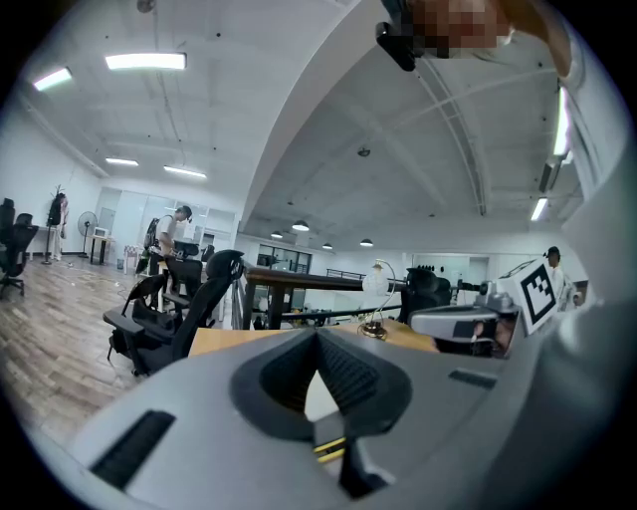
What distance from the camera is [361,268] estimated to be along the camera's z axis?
6.37 metres

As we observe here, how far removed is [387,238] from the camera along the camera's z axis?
540.7cm

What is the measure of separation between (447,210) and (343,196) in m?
3.31

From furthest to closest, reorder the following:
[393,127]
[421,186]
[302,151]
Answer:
[421,186], [302,151], [393,127]

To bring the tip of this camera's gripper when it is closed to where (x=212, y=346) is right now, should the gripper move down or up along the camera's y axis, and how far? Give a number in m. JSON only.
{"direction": "down", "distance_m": 0.250}

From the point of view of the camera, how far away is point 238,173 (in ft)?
12.99

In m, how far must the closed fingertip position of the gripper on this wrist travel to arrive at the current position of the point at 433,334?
0.12

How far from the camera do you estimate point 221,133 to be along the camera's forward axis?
7.956 feet

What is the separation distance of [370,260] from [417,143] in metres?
4.85

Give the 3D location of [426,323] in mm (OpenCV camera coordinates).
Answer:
(116, 73, 131)

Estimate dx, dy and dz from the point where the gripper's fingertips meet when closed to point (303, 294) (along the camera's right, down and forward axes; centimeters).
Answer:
(-76.3, 206.8, 770.2)

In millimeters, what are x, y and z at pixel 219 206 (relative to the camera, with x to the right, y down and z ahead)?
(-3078, -1511, 4132)

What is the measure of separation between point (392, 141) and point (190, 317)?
3.43 meters

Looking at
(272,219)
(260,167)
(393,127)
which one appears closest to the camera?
(260,167)

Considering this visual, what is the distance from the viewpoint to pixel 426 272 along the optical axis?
87.3cm

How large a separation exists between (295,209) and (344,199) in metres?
1.87

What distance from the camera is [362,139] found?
228.0cm

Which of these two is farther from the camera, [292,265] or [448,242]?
[292,265]

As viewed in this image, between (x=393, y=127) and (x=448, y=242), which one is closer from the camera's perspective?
(x=393, y=127)

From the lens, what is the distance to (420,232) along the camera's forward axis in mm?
4698

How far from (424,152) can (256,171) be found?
9.907ft

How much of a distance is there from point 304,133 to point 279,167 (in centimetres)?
120.8

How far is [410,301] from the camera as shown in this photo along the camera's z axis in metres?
1.03

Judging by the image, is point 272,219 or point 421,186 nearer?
point 421,186

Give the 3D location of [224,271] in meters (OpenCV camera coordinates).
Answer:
(-0.479, 0.087, 0.703)

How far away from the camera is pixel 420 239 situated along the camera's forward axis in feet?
15.38

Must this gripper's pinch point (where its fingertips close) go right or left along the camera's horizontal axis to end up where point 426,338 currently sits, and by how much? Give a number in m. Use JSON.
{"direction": "right", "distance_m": 0.622}
